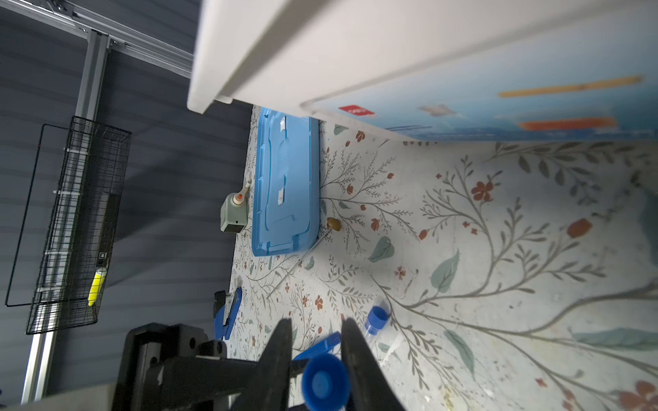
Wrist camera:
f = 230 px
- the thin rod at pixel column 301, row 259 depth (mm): 345
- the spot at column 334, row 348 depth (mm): 257
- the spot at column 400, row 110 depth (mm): 106
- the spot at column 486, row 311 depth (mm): 143
